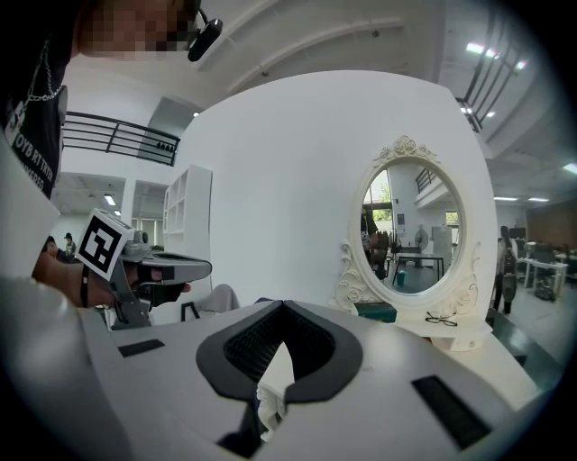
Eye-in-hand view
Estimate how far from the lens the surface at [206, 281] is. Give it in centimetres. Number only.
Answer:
120.6
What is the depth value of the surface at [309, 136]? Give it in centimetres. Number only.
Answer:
69.4
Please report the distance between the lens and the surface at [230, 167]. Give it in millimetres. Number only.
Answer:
1094
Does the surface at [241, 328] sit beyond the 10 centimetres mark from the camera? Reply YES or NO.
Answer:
NO
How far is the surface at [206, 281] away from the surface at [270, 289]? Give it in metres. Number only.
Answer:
0.797
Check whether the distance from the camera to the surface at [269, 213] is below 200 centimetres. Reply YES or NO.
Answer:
YES
